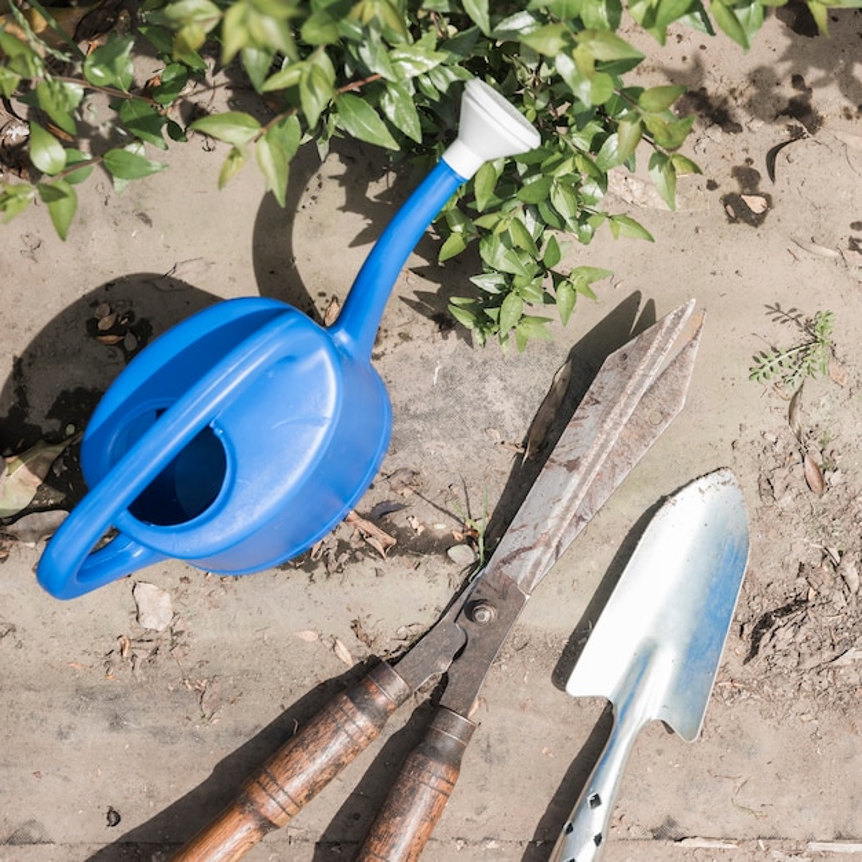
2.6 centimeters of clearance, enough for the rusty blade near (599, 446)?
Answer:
No
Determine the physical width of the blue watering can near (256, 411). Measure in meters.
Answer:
0.135 meters
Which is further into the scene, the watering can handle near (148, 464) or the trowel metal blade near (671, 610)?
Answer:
The trowel metal blade
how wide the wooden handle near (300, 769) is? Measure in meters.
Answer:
0.035 meters
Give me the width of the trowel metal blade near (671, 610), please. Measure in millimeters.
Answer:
76 millimeters
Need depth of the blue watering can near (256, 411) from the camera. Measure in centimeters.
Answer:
67.7 centimeters
